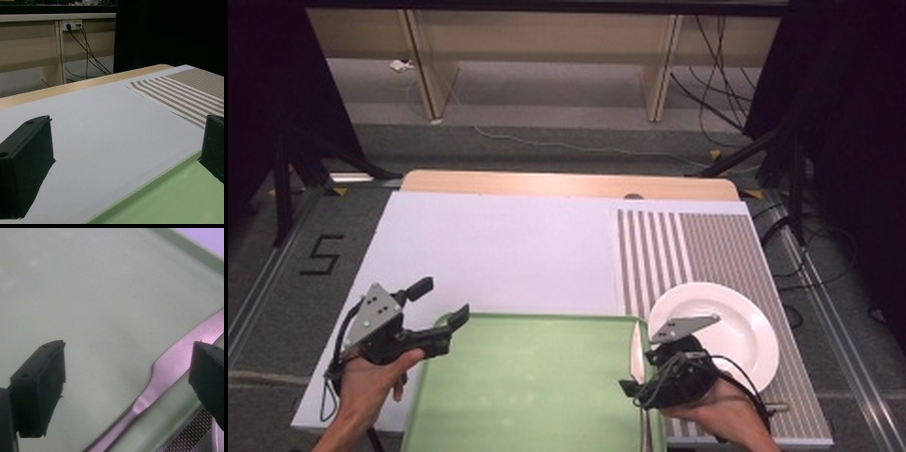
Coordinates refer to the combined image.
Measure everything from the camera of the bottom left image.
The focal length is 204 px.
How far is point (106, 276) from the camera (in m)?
0.195
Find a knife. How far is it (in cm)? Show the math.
Location: (186, 352)
Endpoints: (158, 358), (179, 379)
Span in the image = sqrt((179 - 158)^2 + (379 - 358)^2) = 30 px
Real span: about 2.1 cm
Distance from the camera = focal length * real span / span in the image = 204 * 2.1 / 30 = 14.3 cm
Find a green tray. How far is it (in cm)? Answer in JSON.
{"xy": [27, 289], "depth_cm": 20.5}
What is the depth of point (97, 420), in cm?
15.2
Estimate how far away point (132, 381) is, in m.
0.158
